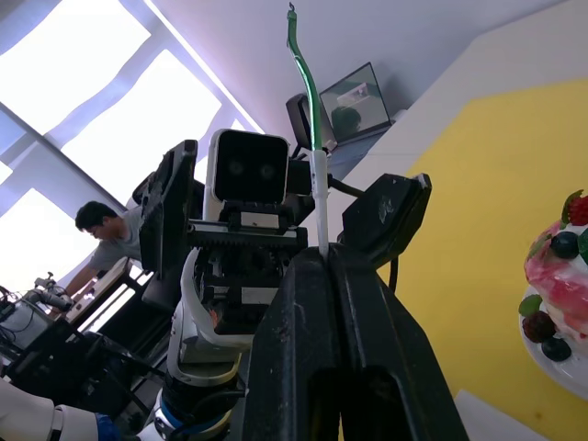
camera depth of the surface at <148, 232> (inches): 6.2
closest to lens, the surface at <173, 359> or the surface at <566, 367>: surface at <566, 367>
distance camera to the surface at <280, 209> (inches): 7.7
